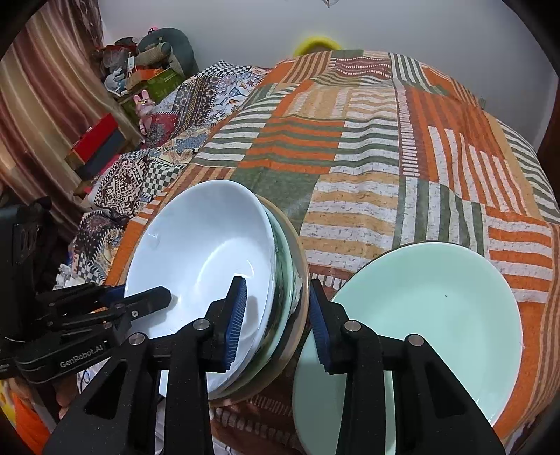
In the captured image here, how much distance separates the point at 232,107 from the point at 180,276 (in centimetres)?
63.5

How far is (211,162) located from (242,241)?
0.174 meters

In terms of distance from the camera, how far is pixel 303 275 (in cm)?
11.6

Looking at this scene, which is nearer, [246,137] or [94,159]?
[246,137]

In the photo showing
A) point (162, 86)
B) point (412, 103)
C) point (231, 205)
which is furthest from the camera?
point (162, 86)

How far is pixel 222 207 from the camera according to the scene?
15.7 centimetres

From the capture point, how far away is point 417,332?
117 millimetres

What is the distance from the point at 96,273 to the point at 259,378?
549mm

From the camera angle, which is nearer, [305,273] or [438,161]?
[305,273]

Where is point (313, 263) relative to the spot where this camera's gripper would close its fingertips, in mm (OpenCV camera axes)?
(31, -12, 43)

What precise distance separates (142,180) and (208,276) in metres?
0.568

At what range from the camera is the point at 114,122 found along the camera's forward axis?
2.369 ft

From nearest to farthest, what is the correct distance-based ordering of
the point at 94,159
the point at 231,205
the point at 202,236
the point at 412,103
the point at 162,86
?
1. the point at 231,205
2. the point at 202,236
3. the point at 412,103
4. the point at 94,159
5. the point at 162,86

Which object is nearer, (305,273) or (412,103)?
(305,273)

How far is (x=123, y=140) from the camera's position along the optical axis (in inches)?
31.18

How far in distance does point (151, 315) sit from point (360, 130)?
308 mm

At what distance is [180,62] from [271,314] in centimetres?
168.1

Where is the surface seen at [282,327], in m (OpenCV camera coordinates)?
(0.004, 0.045, 0.096)

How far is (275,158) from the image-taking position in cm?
25.1

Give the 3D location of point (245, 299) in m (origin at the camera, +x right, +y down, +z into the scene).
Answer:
(-0.016, 0.037, 0.115)

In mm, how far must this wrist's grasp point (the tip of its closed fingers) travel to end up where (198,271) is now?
80

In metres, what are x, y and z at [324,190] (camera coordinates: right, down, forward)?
(0.049, -0.041, 0.205)

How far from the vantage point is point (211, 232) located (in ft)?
0.560

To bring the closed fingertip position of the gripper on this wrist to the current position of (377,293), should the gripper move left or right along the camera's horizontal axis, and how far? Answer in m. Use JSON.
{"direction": "right", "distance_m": 0.069}

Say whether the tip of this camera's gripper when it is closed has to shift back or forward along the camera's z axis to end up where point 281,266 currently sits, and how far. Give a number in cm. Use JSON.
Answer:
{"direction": "back", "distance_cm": 2.1}

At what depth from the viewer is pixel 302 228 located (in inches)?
7.58

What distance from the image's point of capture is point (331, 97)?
29.9 cm
